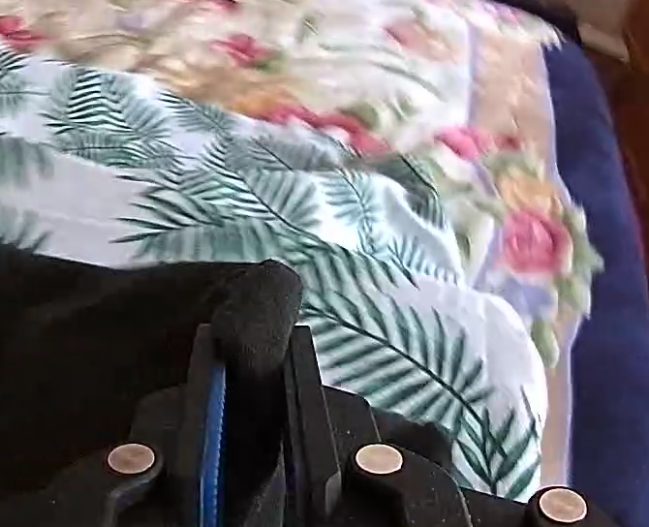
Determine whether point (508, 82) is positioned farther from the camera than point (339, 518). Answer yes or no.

yes

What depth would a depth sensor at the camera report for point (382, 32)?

1.033 meters

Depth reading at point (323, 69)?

0.908 meters

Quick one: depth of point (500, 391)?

0.296 meters

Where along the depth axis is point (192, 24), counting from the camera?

0.908 meters

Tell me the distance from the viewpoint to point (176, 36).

0.876 meters

